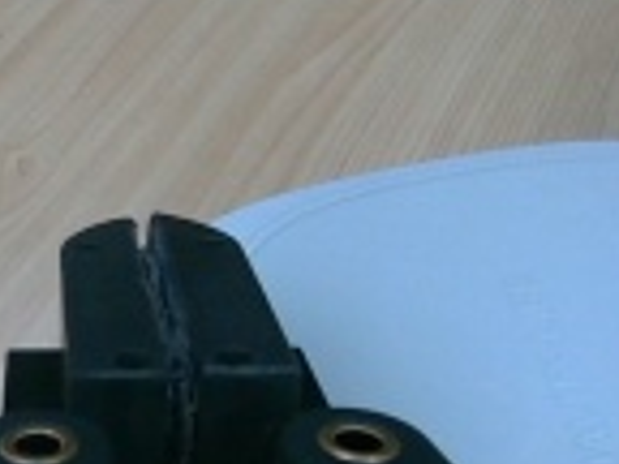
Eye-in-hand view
camera-to-point at (x=165, y=152) distance = 31 cm
the point at (x=337, y=363) observed depth = 10 cm
the point at (x=92, y=178) to the point at (x=285, y=444) straight line = 23 cm
the point at (x=380, y=148) camera depth = 31 cm
the point at (x=337, y=363) ↔ the point at (x=522, y=36) distance = 26 cm
